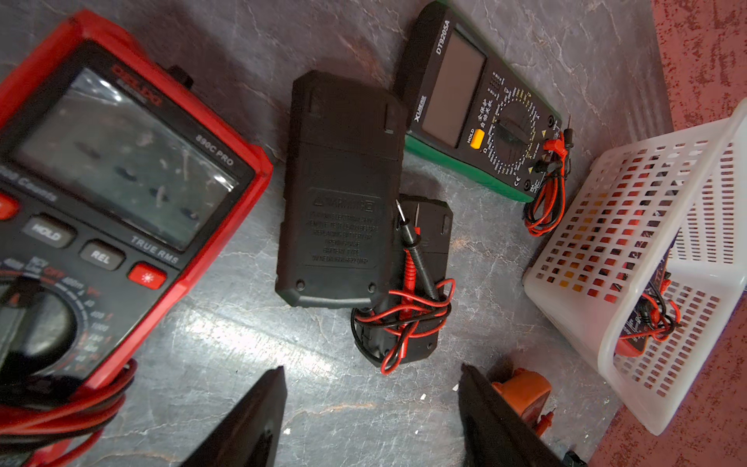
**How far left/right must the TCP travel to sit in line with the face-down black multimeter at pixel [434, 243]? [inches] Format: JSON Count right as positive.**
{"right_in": 1.9}

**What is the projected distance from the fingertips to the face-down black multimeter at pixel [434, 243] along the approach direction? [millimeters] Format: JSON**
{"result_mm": 110}

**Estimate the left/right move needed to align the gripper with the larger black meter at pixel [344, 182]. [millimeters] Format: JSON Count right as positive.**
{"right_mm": -15}

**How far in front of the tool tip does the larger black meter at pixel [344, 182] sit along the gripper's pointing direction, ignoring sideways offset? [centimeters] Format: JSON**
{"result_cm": 7.4}

